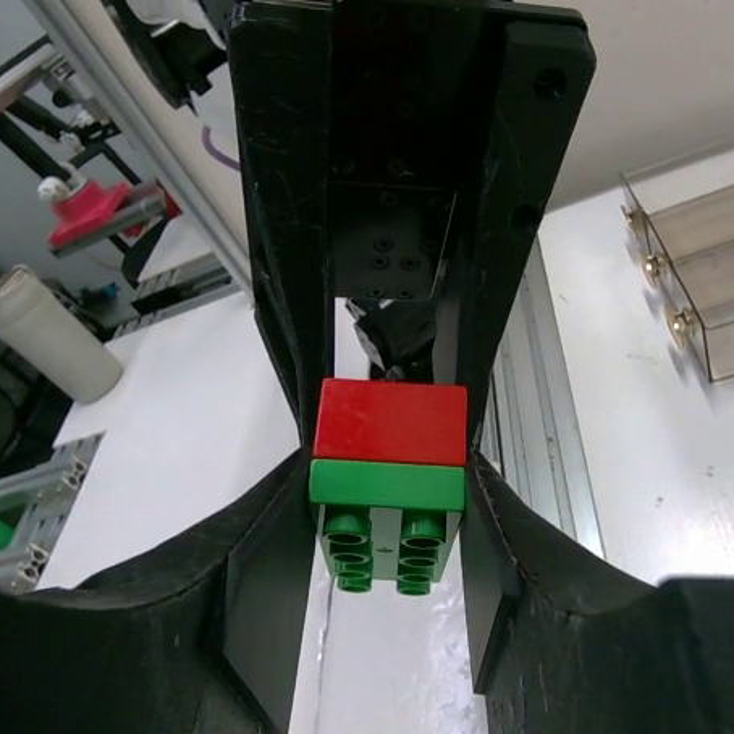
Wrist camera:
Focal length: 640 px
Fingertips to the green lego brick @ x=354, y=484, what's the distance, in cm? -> 2.3cm away.
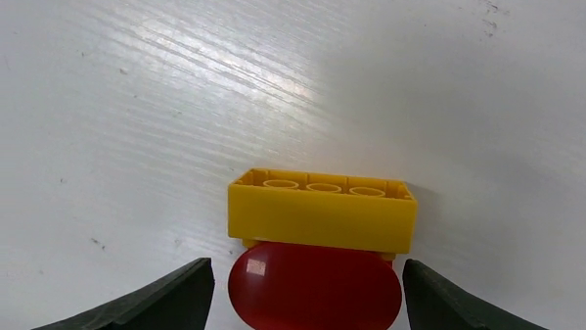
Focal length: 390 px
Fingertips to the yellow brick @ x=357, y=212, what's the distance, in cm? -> 3.6cm away.
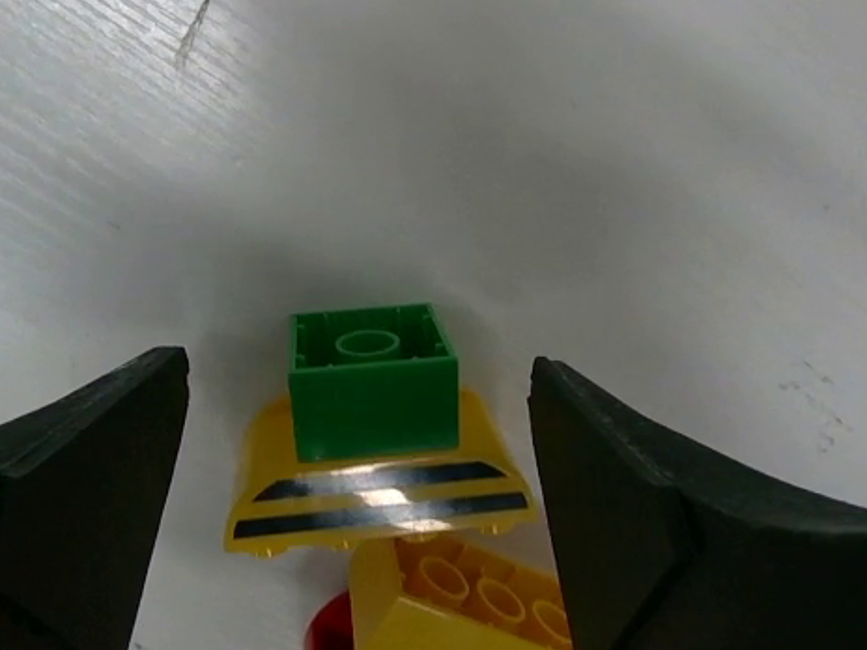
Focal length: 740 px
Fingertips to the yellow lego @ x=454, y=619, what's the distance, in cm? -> 5.7cm away.
